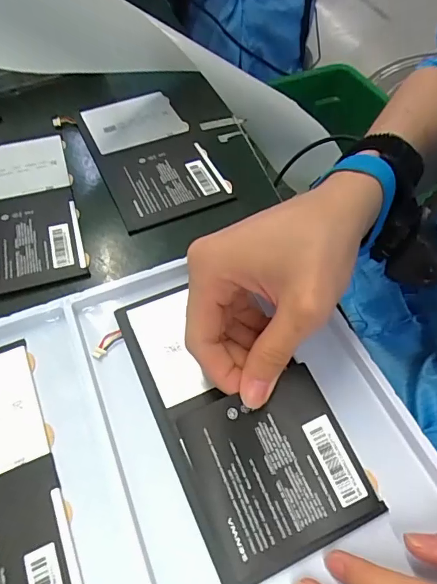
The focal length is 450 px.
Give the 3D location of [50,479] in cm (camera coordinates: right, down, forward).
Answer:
(-8.8, 9.9, 23.6)

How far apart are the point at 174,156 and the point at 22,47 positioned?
0.506 feet

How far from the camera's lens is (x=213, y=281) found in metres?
0.23

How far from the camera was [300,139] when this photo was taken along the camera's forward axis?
0.54 meters

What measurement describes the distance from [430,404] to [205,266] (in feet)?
0.72

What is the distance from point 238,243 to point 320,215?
0.147 feet

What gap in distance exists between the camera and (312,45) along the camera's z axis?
2.918 feet

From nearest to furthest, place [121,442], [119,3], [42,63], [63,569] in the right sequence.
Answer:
[63,569], [121,442], [119,3], [42,63]

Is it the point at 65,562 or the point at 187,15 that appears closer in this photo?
the point at 65,562

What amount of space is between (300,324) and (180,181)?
0.644 feet

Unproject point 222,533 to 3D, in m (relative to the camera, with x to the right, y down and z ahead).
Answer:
(0.002, 0.117, 0.217)

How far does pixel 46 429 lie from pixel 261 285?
0.15 meters

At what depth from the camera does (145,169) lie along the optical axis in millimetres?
376

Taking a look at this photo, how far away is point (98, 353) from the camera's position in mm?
277

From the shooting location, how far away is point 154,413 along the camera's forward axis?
25.6cm

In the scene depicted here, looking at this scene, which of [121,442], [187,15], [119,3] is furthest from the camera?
[187,15]

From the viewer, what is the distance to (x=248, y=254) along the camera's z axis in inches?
8.74

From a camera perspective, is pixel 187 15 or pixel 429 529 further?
pixel 187 15

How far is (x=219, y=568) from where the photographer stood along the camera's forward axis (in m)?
0.21

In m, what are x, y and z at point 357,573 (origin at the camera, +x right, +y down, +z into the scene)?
(0.061, 0.123, 0.196)

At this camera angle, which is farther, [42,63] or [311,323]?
[42,63]

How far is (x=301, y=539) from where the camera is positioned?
0.22m

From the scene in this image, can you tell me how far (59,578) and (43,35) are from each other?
38.4 centimetres
